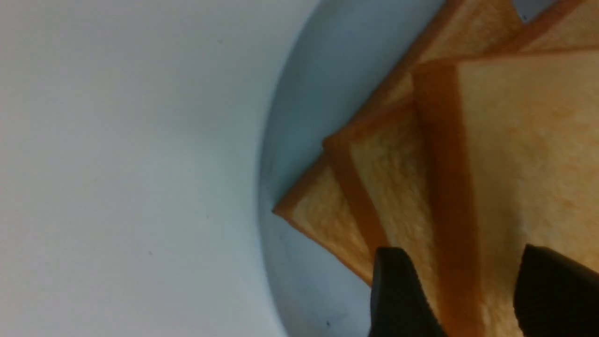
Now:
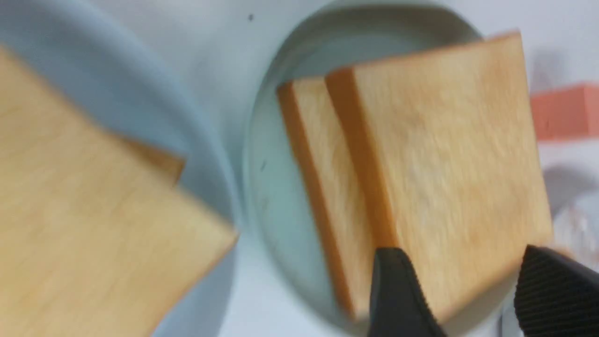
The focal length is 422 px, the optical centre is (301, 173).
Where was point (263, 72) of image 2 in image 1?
out of view
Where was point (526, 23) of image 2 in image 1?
out of view
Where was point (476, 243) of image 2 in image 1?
out of view
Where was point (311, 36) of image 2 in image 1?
out of view
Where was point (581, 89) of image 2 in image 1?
out of view
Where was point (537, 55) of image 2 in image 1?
out of view
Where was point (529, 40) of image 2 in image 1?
out of view
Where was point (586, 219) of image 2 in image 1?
out of view
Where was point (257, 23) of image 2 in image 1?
out of view
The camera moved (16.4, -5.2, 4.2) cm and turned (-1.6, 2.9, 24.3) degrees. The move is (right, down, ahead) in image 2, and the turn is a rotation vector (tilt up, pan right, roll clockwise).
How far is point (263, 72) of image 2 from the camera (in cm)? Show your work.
Same point in image 1: out of view, so can't triangulate
Depth ~ 19.4 cm
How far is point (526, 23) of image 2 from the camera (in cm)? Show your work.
Same point in image 1: out of view, so can't triangulate
Depth ~ 30.1 cm
